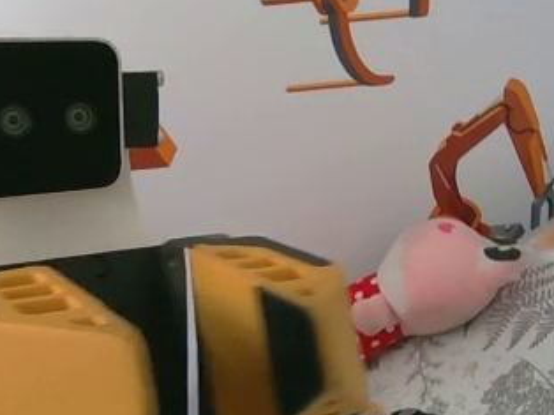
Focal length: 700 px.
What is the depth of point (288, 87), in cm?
65.9
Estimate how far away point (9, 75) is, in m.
0.183
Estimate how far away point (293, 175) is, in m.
0.688
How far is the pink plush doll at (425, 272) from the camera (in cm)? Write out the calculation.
Real size ≈ 8.6 cm
Edges: (406, 233), (453, 328)
Apparent size = √((453 - 406)² + (328 - 233)²) = 106 px
Depth = focal length × real size / apparent size = 700 × 8.6 / 106 = 56.8 cm
